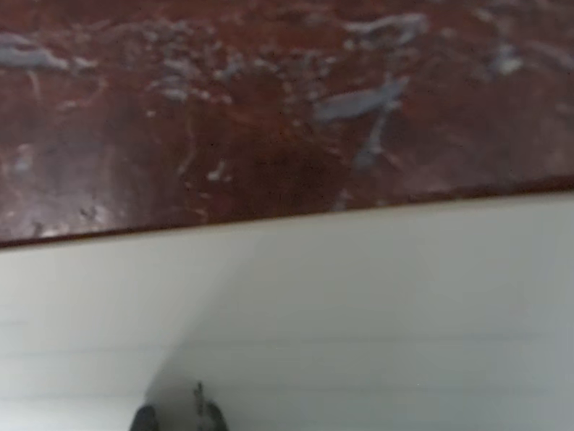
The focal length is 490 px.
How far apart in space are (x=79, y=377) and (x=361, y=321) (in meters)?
0.054

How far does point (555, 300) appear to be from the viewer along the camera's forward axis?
9.0 cm

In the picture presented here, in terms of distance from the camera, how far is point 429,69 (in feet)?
0.240

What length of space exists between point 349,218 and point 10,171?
0.057 meters

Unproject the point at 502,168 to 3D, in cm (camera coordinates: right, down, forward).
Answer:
(3.0, -0.7, 8.1)

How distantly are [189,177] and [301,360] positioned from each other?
1.47 inches

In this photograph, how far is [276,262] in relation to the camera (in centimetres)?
8.4

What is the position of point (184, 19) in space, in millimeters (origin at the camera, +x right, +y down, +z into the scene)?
(-15, -26, 67)

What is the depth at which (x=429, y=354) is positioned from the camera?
93 millimetres

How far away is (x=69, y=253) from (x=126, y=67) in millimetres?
33

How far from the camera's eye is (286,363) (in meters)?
0.093

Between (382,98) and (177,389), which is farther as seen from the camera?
(177,389)

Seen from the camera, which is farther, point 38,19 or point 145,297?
point 145,297

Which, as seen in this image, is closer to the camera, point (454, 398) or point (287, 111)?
point (287, 111)

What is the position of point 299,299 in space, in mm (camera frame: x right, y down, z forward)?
(1, 13, 88)

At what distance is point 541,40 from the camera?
0.239 ft

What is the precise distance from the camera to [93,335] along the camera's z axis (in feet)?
0.292

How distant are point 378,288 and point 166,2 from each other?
5.4cm

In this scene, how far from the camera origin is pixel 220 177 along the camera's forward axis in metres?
0.078

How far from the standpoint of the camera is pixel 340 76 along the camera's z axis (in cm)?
7.3
